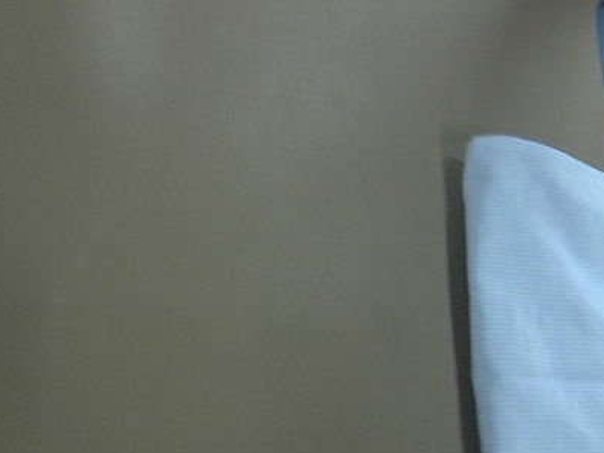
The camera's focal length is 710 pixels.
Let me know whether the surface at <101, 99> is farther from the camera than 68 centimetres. No
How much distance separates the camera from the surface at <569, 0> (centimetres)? 49.5 centimetres
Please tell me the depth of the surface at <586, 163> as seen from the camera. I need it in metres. 0.444 metres
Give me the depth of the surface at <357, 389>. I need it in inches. 12.7 inches
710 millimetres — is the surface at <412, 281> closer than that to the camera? Yes
